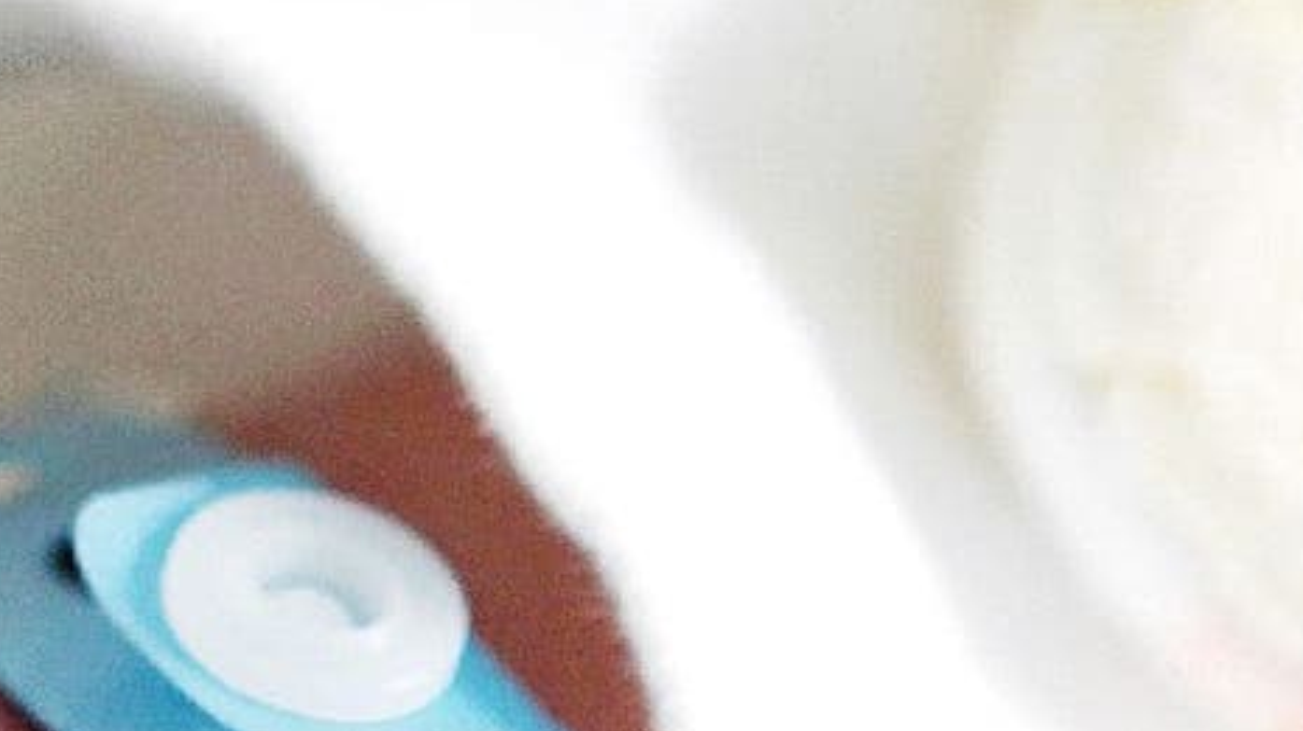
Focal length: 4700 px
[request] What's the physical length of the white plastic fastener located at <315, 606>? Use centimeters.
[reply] 1.3 centimeters
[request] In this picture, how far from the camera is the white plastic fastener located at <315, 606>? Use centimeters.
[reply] 19.8 centimeters
